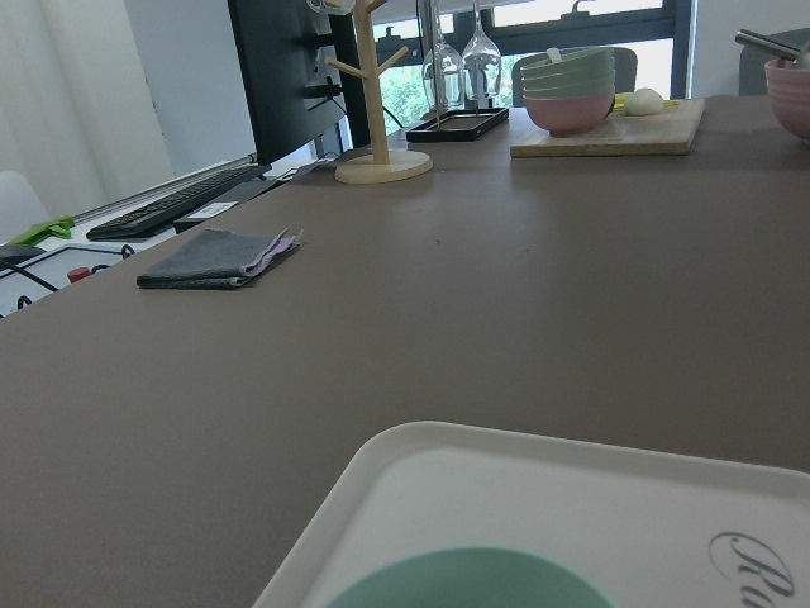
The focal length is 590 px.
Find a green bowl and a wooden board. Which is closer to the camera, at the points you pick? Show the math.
Green bowl: pixel (476, 576), depth ≈ 22.7 cm
Wooden board: pixel (667, 132), depth ≈ 80.8 cm
Depths: 22.7 < 80.8
Answer: green bowl
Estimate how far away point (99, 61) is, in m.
2.103
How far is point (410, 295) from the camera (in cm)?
47.7
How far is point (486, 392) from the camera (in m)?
0.343
